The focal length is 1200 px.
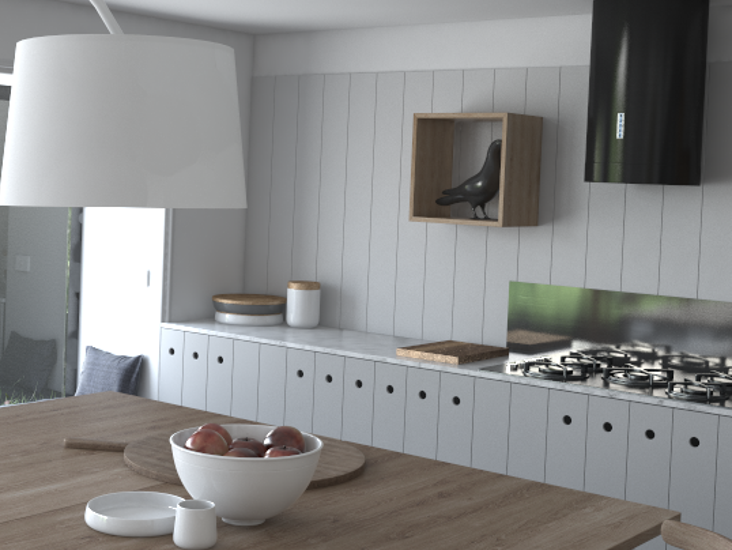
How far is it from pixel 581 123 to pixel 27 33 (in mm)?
2285

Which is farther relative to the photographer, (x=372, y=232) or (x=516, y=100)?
(x=372, y=232)

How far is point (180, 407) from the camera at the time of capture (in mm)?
3607

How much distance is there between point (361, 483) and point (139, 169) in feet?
3.77

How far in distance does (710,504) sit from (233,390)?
2123 millimetres

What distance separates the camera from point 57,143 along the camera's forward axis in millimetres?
1963

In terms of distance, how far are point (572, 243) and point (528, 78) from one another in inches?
28.0

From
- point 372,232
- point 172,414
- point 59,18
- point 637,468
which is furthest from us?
point 372,232

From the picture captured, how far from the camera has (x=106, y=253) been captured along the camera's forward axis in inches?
227

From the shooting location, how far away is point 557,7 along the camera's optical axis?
4716mm

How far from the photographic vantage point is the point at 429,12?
4962 millimetres

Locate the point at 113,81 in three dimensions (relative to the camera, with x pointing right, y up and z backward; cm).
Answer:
(-42, 32, -196)

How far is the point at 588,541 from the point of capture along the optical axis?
2.48 meters

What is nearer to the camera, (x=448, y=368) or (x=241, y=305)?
(x=448, y=368)

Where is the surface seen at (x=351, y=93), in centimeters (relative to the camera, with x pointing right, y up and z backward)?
(-7, 85, -557)

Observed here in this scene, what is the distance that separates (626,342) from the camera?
190 inches

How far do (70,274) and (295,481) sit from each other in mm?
3719

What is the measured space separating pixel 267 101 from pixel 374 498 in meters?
3.48

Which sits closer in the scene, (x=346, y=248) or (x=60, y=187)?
(x=60, y=187)

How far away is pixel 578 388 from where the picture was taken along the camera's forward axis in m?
4.34

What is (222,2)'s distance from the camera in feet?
15.8

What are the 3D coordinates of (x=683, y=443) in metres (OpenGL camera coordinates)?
(1.05, -0.56, -4.12)

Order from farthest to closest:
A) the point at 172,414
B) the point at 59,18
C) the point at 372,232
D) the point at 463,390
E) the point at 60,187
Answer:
the point at 372,232, the point at 59,18, the point at 463,390, the point at 172,414, the point at 60,187
